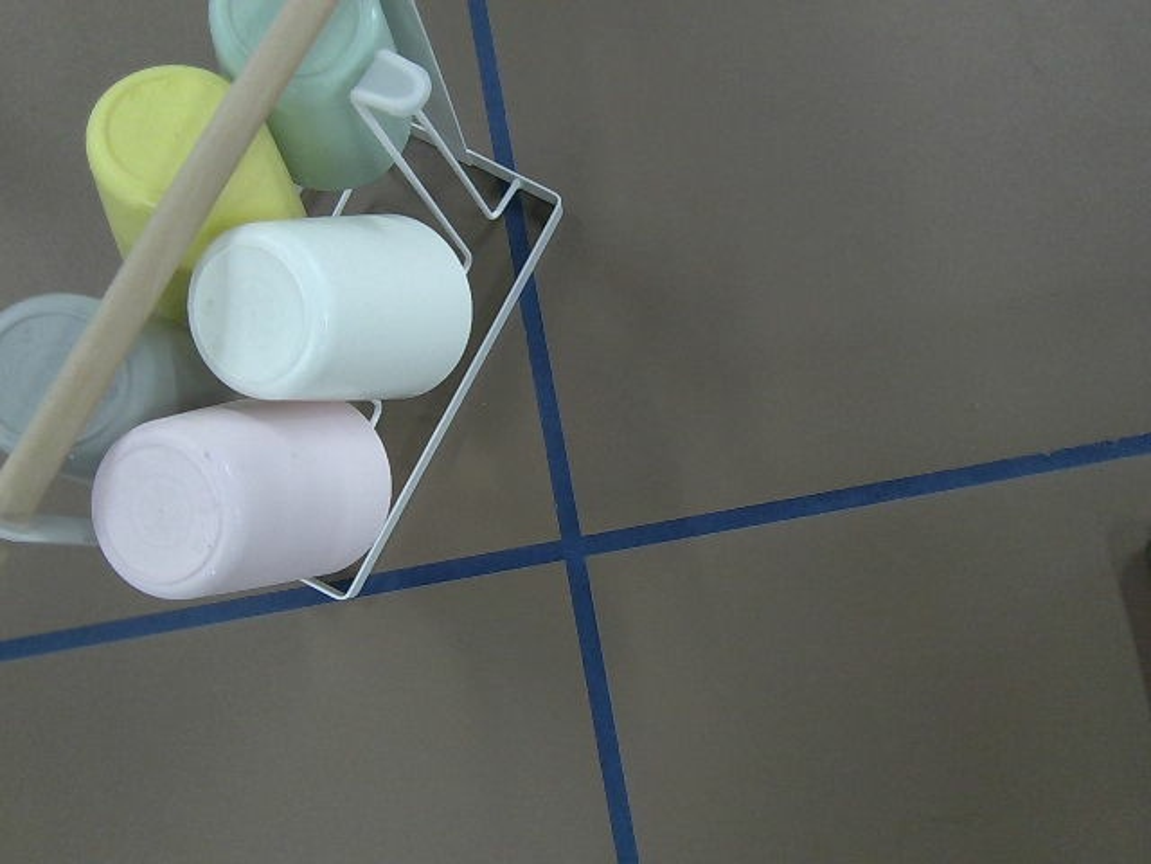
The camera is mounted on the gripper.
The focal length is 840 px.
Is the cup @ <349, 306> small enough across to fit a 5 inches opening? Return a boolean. true
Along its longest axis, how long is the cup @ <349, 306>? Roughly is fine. approximately 4 inches
